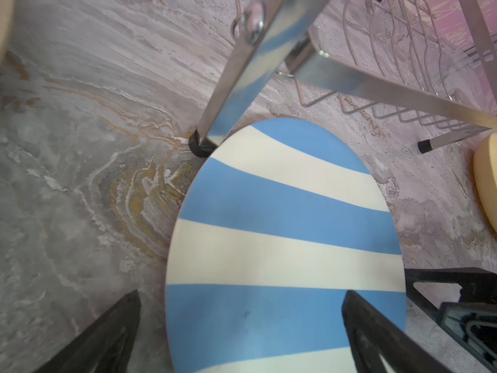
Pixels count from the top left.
direction to move the striped plate @ column 285, row 236 to reach the silver dish rack @ column 399, row 86, left or right: right
Sliding the silver dish rack @ column 399, row 86 over to the striped plate @ column 285, row 236 would move it in the image in this vertical direction: down.
Pushing the silver dish rack @ column 399, row 86 to the striped plate @ column 285, row 236 moves it, in depth from the camera, farther
